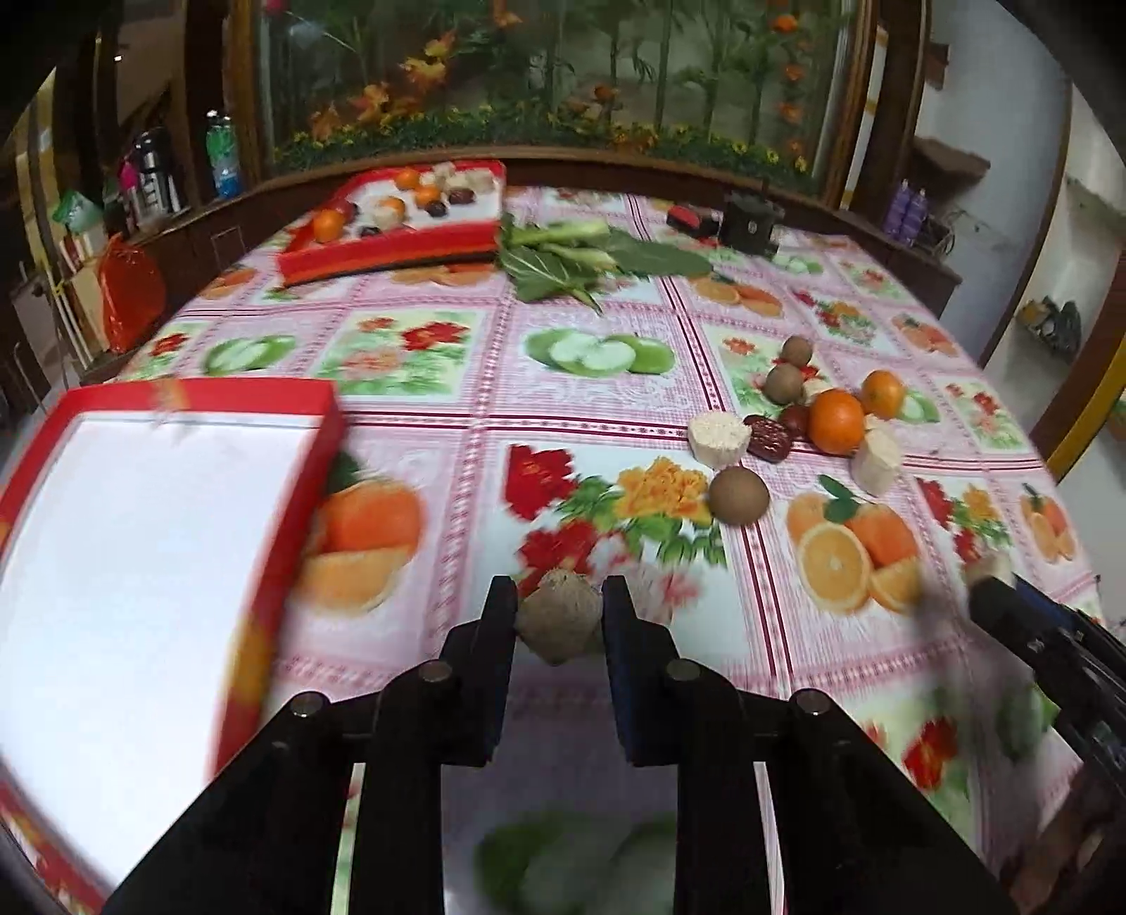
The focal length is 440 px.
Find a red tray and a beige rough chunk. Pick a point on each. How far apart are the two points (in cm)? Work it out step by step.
Red tray: pixel (424, 239), depth ≈ 29.5 cm
Beige rough chunk: pixel (561, 614), depth ≈ 11.0 cm
Gap in the image plane ≈ 24.7 cm
Depth gap = 29.5 - 11.0 = 18.5 cm
Distance = sqrt(gap in the image plane^2 + depth gap^2) = sqrt(24.7^2 + 18.5^2) = 30.9 cm
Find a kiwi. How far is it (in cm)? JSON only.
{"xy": [783, 382], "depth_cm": 21.5}
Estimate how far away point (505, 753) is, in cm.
11.2
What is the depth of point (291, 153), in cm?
83.4
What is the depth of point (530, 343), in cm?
24.6
